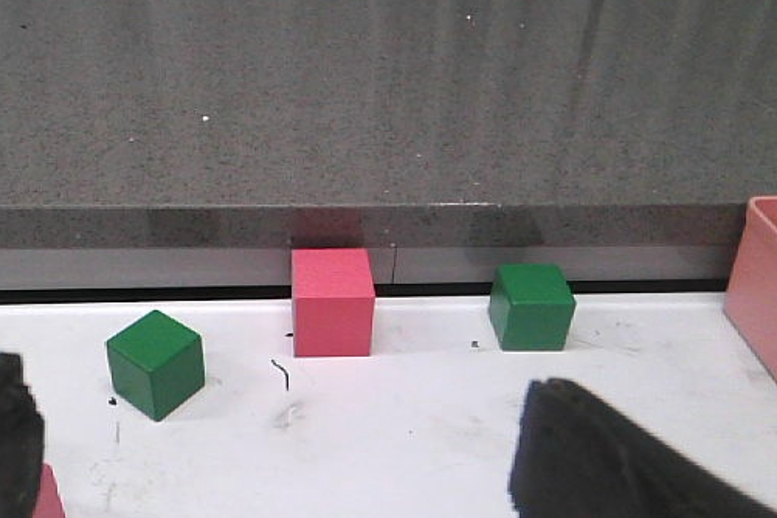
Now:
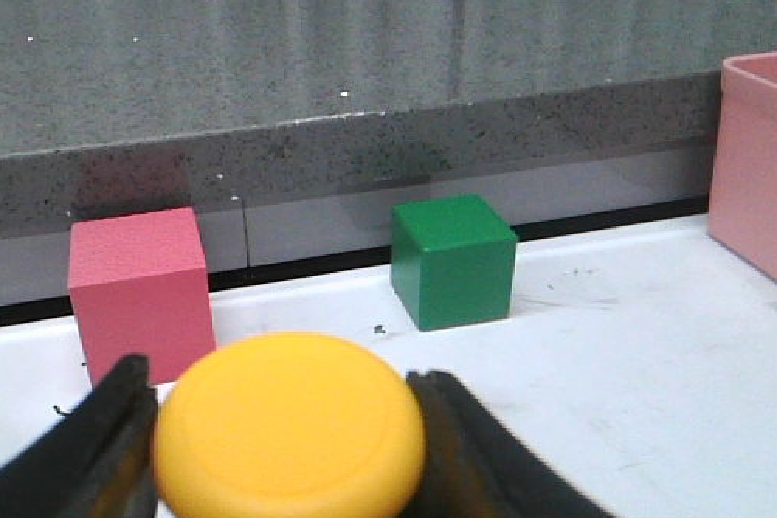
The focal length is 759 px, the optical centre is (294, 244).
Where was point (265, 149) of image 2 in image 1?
[418, 218]
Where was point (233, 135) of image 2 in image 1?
[400, 208]
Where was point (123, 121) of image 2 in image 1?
[329, 186]
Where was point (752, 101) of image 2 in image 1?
[762, 234]
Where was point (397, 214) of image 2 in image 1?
[499, 272]
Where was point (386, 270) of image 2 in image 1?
[486, 300]
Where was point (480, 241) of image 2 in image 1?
[551, 302]
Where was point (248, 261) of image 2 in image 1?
[393, 280]
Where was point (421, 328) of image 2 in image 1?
[503, 348]
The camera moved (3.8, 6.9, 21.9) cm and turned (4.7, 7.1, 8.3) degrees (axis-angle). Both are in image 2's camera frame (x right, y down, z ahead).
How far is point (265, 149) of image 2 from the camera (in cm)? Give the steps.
Same point in image 1: (418, 218)
Lens distortion: small
Without the rotation = (418, 218) rotated by (-4.7, -7.1, -8.3) degrees = (323, 269)
Disparity in y = 269 - 149 = 120 px
Pixels from centre = 269 - 244 = 25 px
Depth = (focal length * move down - pixels from centre * move ahead) / disparity = (759 * 6.9 - 25 * 21.9) / 120 = (5237.1 - 547.5) / 120 = 4689.6 / 120 = 39.1 cm
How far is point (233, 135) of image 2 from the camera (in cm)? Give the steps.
Same point in image 1: (400, 208)
Lens distortion: small
Without the rotation = (400, 208) rotated by (-4.7, -7.1, -8.3) degrees = (304, 262)
Disparity in y = 262 - 135 = 127 px
Pixels from centre = 262 - 244 = 18 px
Depth = (focal length * move down - pixels from centre * move ahead) / disparity = (759 * 6.9 - 18 * 21.9) / 127 = (5237.1 - 394.2) / 127 = 4842.9 / 127 = 38.1 cm
